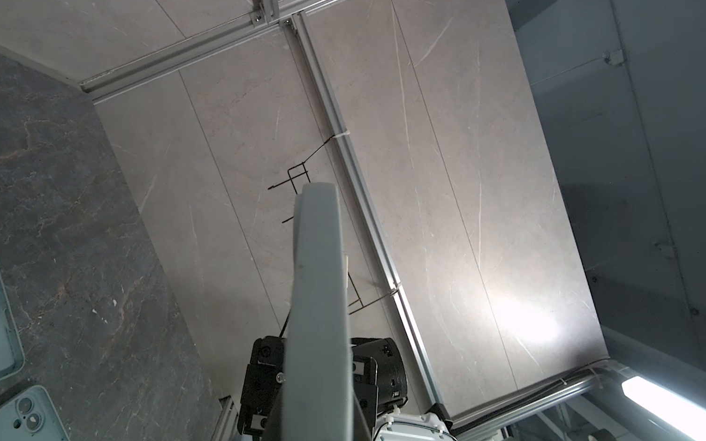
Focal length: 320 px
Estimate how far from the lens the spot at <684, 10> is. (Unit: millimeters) 2268
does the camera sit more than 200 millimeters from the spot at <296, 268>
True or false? False.
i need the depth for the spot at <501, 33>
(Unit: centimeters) 78.5
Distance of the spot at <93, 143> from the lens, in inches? 21.8
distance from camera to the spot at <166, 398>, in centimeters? 51.0
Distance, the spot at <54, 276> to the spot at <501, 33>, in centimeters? 96.8
